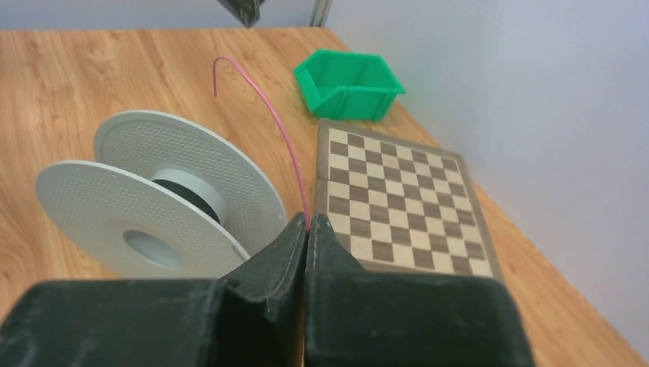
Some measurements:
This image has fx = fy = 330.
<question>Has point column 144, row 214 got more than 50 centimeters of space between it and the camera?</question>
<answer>No</answer>
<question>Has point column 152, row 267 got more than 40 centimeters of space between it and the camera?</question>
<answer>No</answer>
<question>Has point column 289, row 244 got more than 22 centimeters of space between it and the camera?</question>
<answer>No</answer>
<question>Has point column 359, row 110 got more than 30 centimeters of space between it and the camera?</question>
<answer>Yes</answer>
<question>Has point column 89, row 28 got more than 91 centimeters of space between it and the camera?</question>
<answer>No</answer>
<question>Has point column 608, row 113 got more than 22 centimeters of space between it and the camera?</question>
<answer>Yes</answer>
